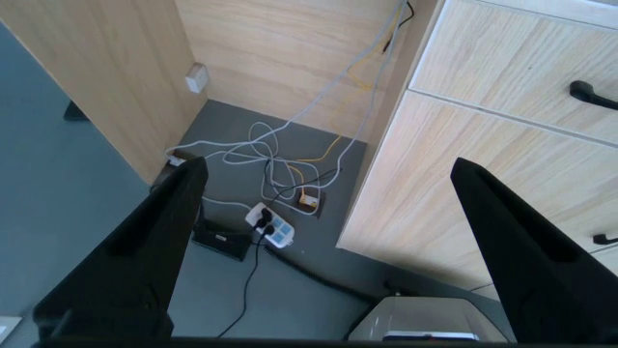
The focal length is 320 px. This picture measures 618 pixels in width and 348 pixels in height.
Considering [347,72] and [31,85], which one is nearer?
[347,72]

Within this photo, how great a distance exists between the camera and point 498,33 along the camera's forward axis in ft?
1.063

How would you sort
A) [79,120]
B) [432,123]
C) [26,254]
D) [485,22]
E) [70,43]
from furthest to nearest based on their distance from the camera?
[79,120]
[26,254]
[70,43]
[432,123]
[485,22]

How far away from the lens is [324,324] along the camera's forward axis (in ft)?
3.020

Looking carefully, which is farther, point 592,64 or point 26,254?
point 26,254

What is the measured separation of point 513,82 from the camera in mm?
363

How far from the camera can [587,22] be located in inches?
11.62

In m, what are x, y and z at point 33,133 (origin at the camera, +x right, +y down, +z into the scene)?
(-0.989, -0.157, 1.141)

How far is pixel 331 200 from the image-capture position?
1094 mm

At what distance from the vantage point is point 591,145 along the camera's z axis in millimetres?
405

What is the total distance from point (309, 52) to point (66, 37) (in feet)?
1.928

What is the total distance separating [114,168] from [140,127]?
0.817 ft

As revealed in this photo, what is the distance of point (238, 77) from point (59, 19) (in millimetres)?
526

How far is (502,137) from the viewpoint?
1.426 ft

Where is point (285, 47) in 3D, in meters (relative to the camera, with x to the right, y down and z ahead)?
(-0.073, -0.388, 0.957)

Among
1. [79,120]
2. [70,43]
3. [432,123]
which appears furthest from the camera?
[79,120]

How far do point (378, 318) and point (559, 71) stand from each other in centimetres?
68.9

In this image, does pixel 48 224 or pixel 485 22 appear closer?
pixel 485 22

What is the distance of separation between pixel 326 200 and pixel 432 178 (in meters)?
0.564

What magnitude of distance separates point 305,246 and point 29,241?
0.840m

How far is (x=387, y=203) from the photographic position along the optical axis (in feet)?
2.209

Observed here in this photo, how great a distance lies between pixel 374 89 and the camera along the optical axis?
0.982 meters

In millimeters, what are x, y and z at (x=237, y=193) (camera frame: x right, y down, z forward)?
(-244, 54, 1078)
